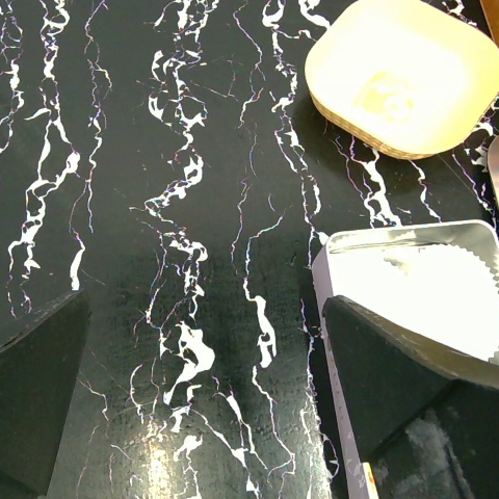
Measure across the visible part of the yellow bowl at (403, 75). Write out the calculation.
Actual span ≈ 14.3 cm
Edge pixels: (329, 29), (478, 120)
Apparent span = √((478 - 329)² + (120 - 29)²) = 175 px
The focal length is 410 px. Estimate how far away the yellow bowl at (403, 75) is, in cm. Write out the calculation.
Distance from the camera = focal length × actual span / apparent span = 410 × 14.3 / 175 = 33.5 cm
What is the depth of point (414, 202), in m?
0.33
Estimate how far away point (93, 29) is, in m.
0.40
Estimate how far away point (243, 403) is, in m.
0.28
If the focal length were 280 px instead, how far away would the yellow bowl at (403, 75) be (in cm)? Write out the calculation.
Distance from the camera = focal length × actual span / apparent span = 280 × 14.3 / 175 = 22.9 cm
